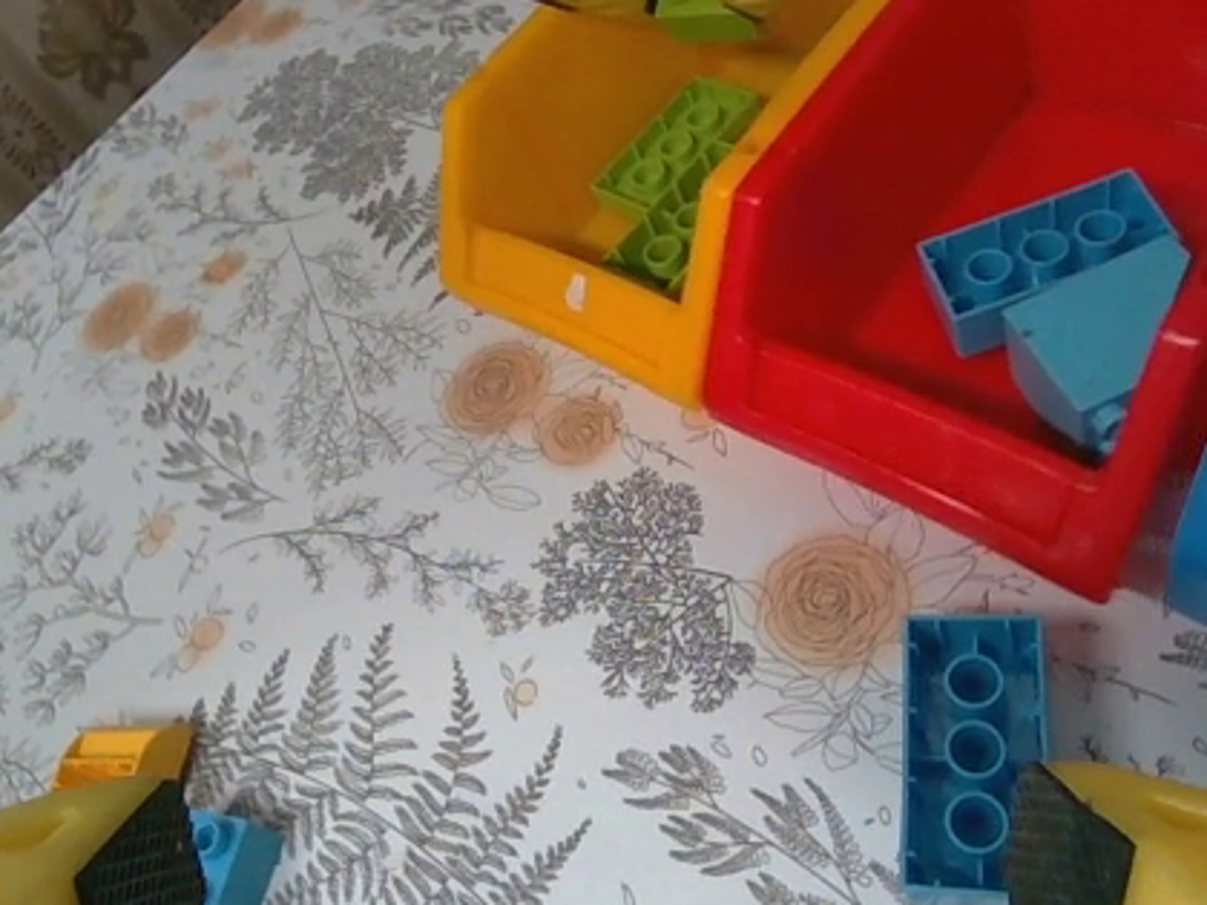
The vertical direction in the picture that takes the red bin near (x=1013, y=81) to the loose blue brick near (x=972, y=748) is down.
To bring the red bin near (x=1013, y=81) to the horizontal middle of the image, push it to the left.
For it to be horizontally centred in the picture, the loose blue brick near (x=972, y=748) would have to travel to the left.
